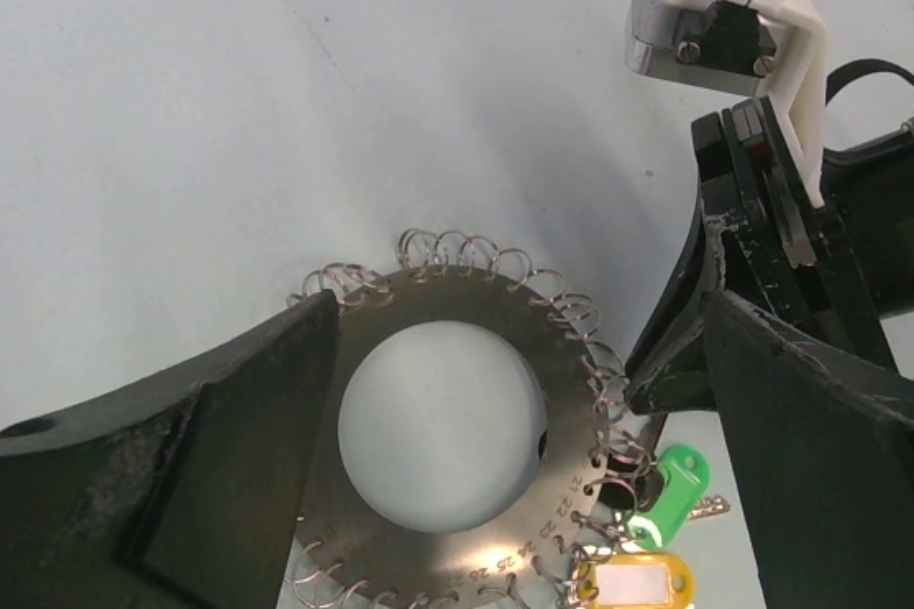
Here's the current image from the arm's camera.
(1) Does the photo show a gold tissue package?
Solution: Nope
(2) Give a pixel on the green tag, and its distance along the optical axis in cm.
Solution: 671,476, 28.0 cm
